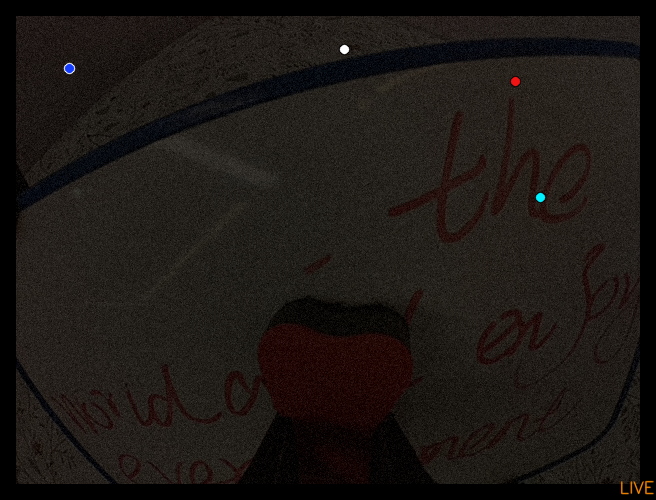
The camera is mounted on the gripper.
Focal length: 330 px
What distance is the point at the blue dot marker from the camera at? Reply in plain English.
I'd estimate 357 mm.
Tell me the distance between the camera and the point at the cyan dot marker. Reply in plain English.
82 mm or so.
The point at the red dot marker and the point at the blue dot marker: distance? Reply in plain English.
Around 592 mm.
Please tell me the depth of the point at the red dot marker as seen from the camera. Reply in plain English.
About 72 mm from the camera.
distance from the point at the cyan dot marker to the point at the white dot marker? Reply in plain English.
It's about 348 mm.
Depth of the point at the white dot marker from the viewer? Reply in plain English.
Depth: 347 mm.
